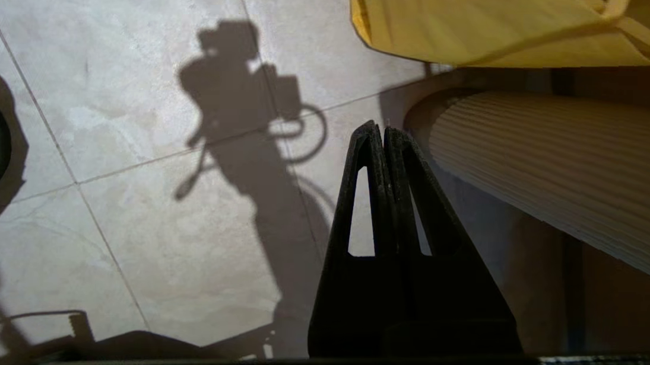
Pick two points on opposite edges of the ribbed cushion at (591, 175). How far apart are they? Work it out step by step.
Actual span ~ 14.8 cm
Opposite edges: (564, 231), (627, 105)
Span in pixels = sqrt((627 - 564)**2 + (231 - 105)**2) = 141 px
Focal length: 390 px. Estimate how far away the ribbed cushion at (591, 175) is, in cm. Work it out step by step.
Depth = focal length * actual span / span in pixels = 390 * 14.8 / 141 = 40.9 cm
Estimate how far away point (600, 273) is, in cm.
85.4
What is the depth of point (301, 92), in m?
0.618
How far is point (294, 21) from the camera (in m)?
0.583
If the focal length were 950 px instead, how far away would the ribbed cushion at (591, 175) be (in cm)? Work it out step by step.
Depth = focal length * actual span / span in pixels = 950 * 14.8 / 141 = 99.7 cm
